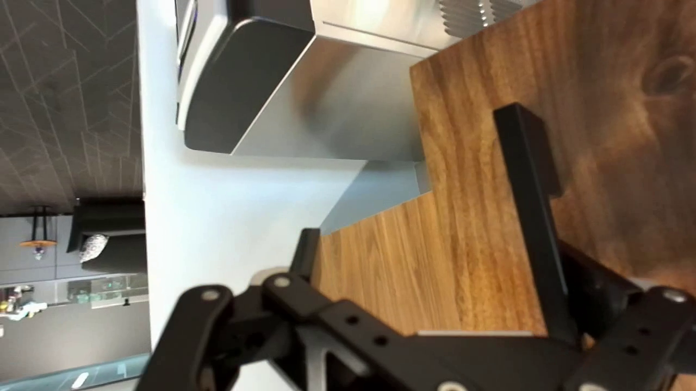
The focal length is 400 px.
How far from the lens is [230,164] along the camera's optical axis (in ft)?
2.641

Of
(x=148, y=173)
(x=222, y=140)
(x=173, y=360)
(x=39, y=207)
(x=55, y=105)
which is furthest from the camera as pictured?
(x=39, y=207)

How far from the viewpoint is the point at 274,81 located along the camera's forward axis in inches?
19.66

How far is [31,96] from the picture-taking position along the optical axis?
7.744ft

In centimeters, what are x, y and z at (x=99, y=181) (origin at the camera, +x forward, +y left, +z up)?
(369.3, 233.0, 14.8)

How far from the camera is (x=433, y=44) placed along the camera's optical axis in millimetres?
519

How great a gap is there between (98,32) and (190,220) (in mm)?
1786

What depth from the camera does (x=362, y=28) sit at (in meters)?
0.460

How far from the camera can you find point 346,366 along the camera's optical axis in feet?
0.277

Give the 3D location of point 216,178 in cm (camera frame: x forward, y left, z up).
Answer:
(78.4, 26.5, 3.7)

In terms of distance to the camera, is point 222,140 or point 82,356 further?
point 82,356

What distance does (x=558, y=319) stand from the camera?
13.2cm

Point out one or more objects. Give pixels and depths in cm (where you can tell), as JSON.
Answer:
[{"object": "long black bar handle", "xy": [526, 179]}, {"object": "lighter wood panel", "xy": [381, 266], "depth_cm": 62.3}, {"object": "steel machine", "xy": [359, 103], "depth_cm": 60.5}]

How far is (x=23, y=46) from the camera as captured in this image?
1977 millimetres

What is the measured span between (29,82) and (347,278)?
2.475m

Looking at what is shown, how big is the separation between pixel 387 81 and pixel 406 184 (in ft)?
1.570

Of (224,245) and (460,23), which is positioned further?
(224,245)

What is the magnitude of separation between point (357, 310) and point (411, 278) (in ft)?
1.579
